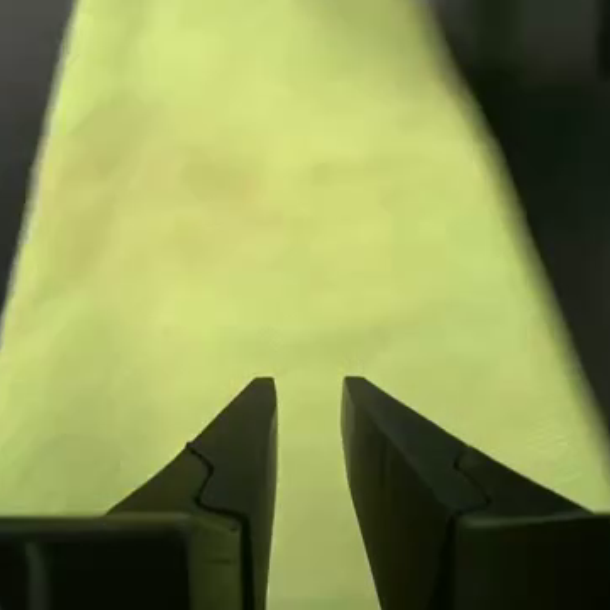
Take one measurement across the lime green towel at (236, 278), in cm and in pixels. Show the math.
Real span ≈ 17.5 cm
Opposite edges: (26, 226), (575, 362)
Span in pixels = √((575 - 26)² + (362 - 226)²) = 566 px
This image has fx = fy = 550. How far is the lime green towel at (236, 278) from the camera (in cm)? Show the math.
Distance = focal length × real span / span in pixels = 550 × 17.5 / 566 = 17.0 cm
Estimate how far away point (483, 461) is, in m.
0.07
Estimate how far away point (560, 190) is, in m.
0.18
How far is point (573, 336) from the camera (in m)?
0.15
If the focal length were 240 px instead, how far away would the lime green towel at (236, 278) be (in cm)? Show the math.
Distance = focal length × real span / span in pixels = 240 × 17.5 / 566 = 7.4 cm
